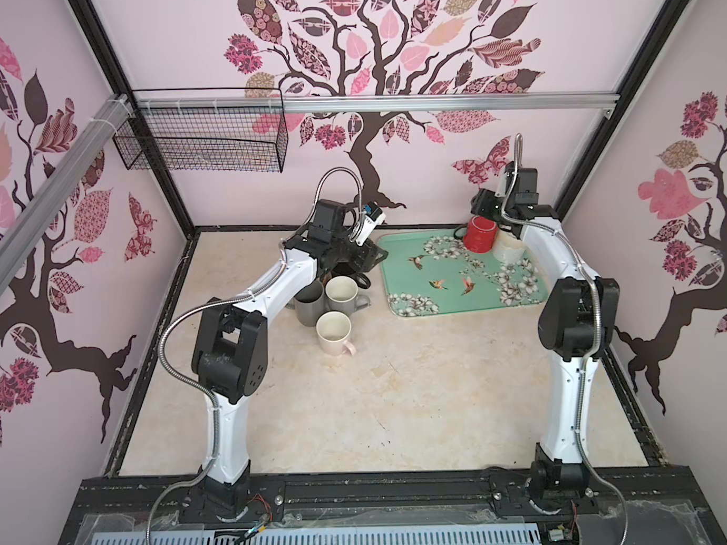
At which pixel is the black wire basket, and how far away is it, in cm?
(254, 122), 95.4 cm
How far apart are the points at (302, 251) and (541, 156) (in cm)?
82.1
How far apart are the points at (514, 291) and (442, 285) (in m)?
0.202
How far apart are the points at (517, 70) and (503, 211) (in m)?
0.379
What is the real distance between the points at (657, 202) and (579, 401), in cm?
53.1
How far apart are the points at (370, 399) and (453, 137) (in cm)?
72.3
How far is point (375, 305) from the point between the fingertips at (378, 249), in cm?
19.1
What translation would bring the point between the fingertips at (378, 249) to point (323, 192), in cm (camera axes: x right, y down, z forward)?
-11.7, -10.3, -18.4
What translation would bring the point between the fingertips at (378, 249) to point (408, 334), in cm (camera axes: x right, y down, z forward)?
8.2, 22.0, 6.4
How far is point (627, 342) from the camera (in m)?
0.966
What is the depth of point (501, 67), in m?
0.904
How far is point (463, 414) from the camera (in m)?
0.869
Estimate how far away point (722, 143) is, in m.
0.705
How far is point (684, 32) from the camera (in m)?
0.797
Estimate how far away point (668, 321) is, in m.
0.841
